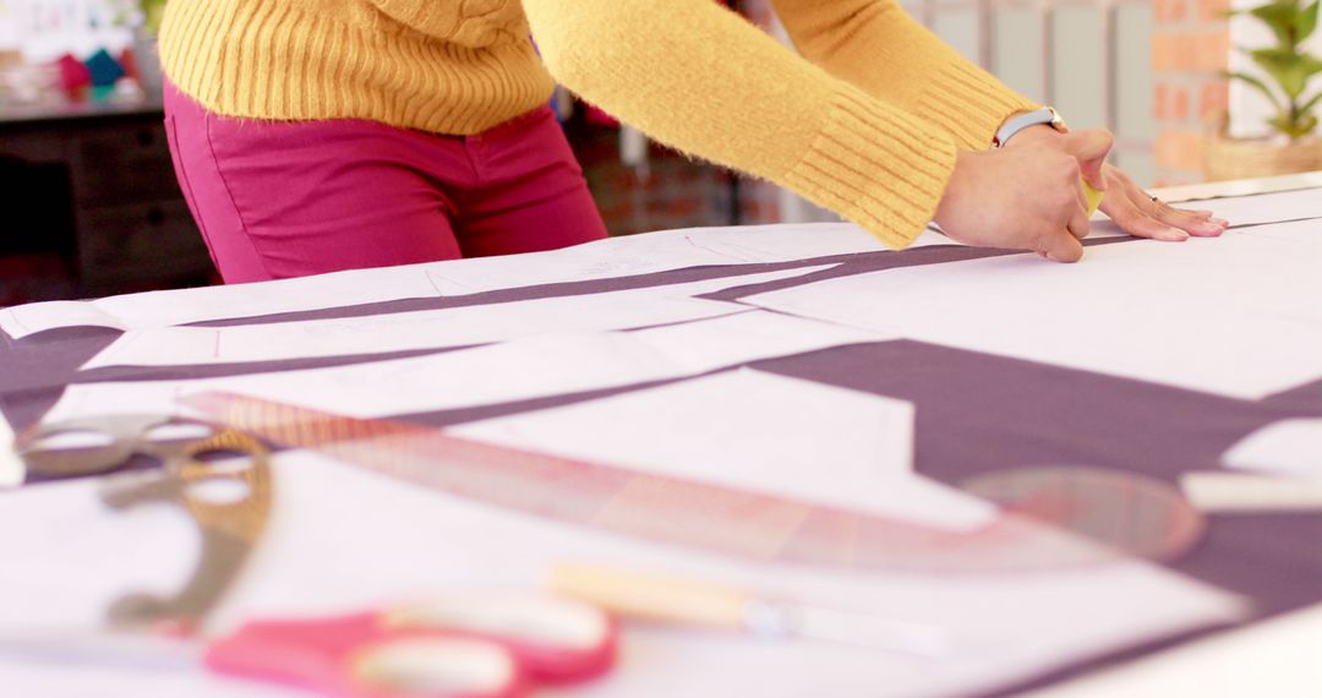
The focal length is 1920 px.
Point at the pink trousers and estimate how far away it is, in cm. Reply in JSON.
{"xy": [372, 192], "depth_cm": 150.8}
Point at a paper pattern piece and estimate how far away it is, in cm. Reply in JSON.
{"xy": [489, 370], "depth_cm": 103.5}
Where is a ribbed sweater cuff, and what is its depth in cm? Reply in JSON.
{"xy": [875, 167], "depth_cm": 120.2}
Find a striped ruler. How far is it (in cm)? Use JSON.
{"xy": [748, 519], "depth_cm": 82.0}
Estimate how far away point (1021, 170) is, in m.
1.220
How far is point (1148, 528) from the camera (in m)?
0.803
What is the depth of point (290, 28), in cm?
145.1
